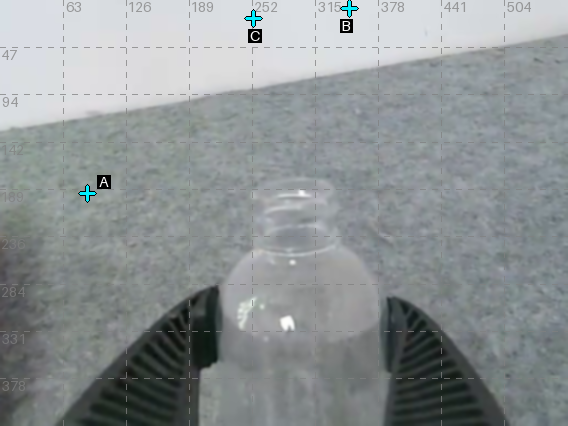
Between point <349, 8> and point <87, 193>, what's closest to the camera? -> point <87, 193>
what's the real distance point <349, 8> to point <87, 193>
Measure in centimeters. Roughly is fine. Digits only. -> 27
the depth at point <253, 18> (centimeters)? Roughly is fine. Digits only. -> 43
